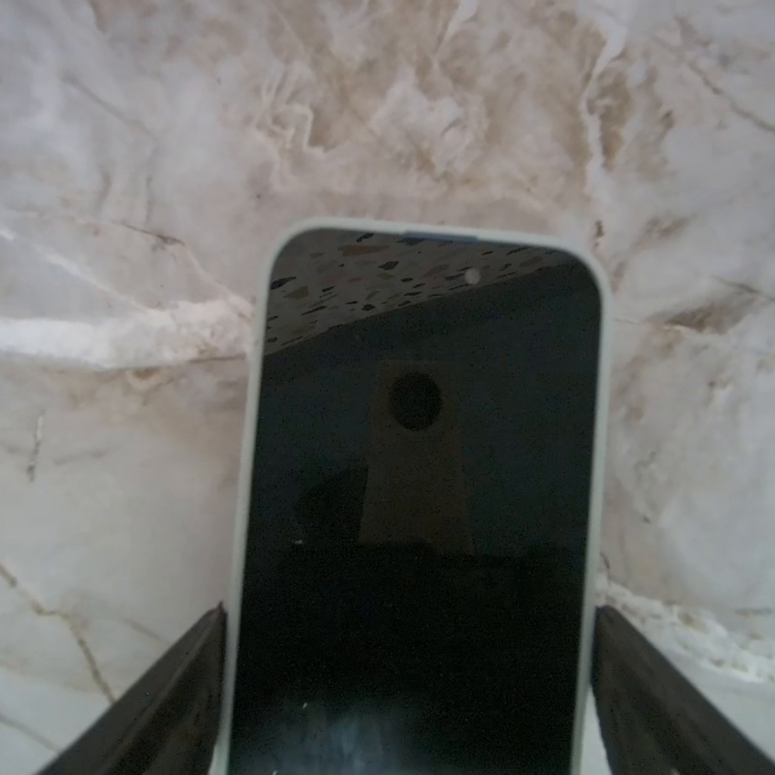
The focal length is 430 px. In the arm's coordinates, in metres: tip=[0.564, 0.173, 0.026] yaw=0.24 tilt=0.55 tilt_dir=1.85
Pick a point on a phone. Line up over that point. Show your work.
Phone: at (411, 604)
Spot straight below the gripper: (408, 630)
Error right in the image ≈ 0.001 m
Error up in the image ≈ 0.007 m
Image right, in the arm's axes = (cos(yaw), sin(yaw)) = (cos(0.24), sin(0.24)) = (0.971, 0.238)
Image up, in the arm's axes = (-sin(yaw), cos(yaw)) = (-0.238, 0.971)
Move = error right · image right + error up · image up = 0.001 · (0.971, 0.238) + 0.007 · (-0.238, 0.971) = (-0.001, 0.007) m
Goal = tip + move = (0.564, 0.173) + (-0.001, 0.007) = (0.563, 0.180) m
Distance to move = √((-0.001)² + 0.007²) = 0.007 m
Already lined up (within 0.02 m)? 0.007 < 0.02, so yes
